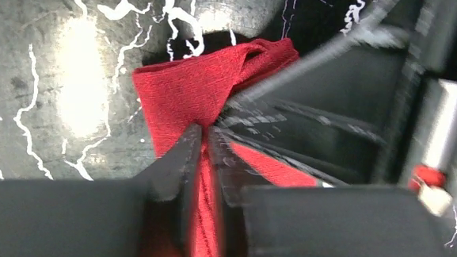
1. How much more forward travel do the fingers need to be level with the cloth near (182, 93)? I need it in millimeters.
Roughly 13 millimeters.
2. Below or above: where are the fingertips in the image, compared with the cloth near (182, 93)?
Below.
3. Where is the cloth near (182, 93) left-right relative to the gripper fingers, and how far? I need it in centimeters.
Left 1.1 centimeters.
